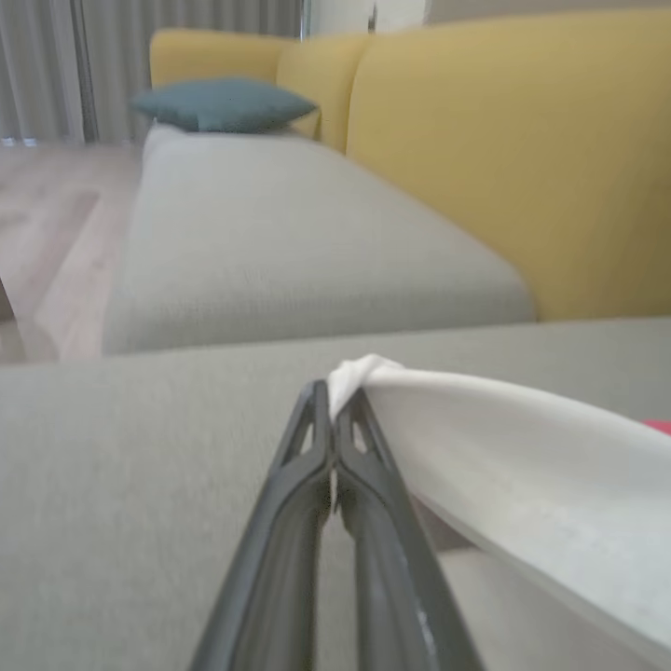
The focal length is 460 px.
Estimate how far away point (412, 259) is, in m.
0.61
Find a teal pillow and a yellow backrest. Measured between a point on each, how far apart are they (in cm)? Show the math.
Teal pillow: at (208, 105), depth ≈ 141.6 cm
Yellow backrest: at (610, 136), depth ≈ 55.2 cm
Gap across the image ≈ 89.4 cm
Depth gap = 141.6 - 55.2 = 86.4 cm
Distance = √(gap across the image² + depth gap²) = √(89.4² + 86.4²) = 124.3 cm
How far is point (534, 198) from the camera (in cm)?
67.9
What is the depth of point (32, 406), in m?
0.28
